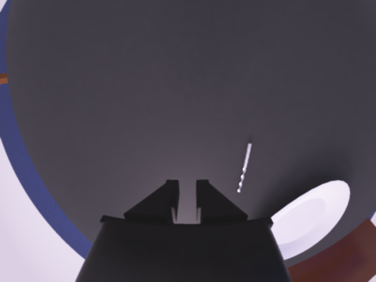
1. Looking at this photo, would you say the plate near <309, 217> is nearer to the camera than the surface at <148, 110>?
no
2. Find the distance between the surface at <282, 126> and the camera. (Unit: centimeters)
13.6 centimeters
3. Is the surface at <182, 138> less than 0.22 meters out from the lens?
yes
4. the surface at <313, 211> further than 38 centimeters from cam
no
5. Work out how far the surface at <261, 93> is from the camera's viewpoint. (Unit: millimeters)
127 millimeters
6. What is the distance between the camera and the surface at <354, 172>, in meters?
0.147 meters
